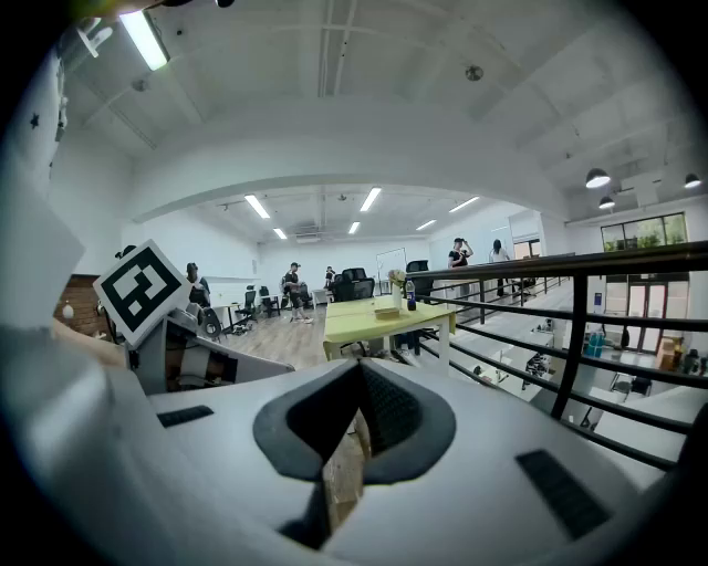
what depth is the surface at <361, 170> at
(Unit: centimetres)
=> 163.6
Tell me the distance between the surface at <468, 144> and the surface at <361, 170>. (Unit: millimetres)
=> 1771
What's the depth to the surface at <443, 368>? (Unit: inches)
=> 39.3
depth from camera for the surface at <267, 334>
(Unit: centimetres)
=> 348.5
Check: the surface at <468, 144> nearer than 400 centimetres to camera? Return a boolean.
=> true
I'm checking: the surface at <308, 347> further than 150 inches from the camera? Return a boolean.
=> false
